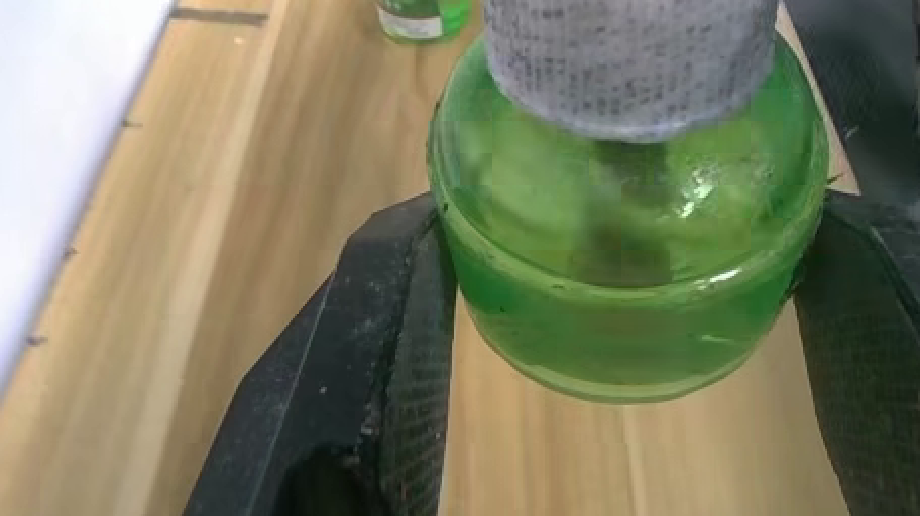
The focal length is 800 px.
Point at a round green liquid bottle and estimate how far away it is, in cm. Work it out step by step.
Location: (626, 273)
Endpoints: (442, 221), (817, 223)
Span in pixels = √((817 - 442)² + (223 - 221)²) = 375 px
Real span ≈ 3.8 cm
Distance from the camera = focal length · real span / span in pixels = 800 · 3.8 / 375 = 8.1 cm
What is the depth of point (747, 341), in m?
0.087
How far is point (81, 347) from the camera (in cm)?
25.0
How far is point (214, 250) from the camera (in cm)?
27.5
